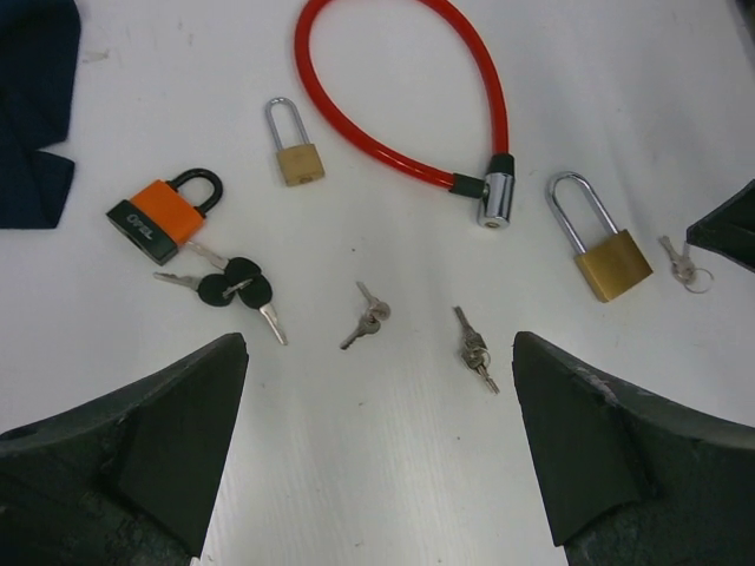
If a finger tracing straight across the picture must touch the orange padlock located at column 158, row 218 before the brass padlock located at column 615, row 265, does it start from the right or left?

left

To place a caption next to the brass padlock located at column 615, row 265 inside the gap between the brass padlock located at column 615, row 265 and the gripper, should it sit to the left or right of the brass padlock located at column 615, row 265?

left

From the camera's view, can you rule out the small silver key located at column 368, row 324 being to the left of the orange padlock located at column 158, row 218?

yes

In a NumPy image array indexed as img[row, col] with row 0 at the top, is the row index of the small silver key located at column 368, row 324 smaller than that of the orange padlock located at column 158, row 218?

no

